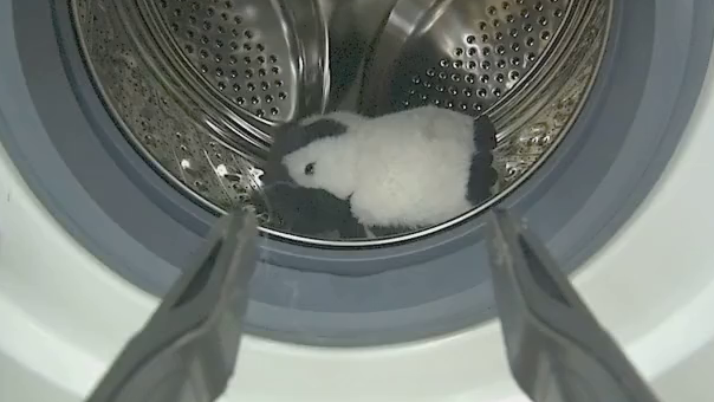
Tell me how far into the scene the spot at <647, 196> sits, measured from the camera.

0.291 m

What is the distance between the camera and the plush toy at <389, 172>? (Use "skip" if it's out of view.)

0.519 m

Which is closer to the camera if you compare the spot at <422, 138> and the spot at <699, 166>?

The spot at <699, 166>

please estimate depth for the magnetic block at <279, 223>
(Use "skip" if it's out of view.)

skip

